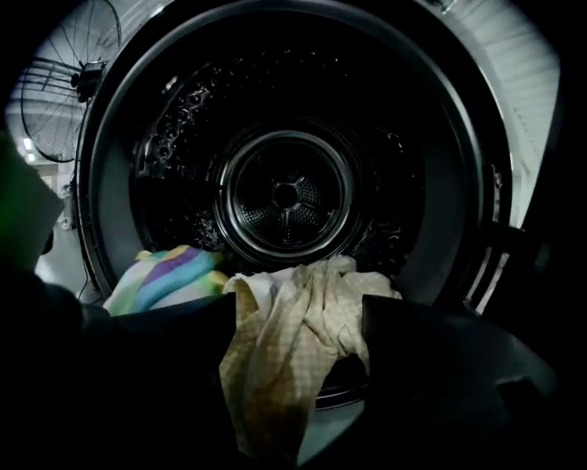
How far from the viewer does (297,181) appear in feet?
1.629

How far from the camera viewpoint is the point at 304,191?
500mm

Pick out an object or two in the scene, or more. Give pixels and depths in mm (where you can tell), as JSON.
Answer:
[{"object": "beige checked cloth", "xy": [294, 340]}, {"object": "perforated steel drum", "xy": [286, 195], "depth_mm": 515}]

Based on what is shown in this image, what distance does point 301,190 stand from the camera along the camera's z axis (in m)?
0.502
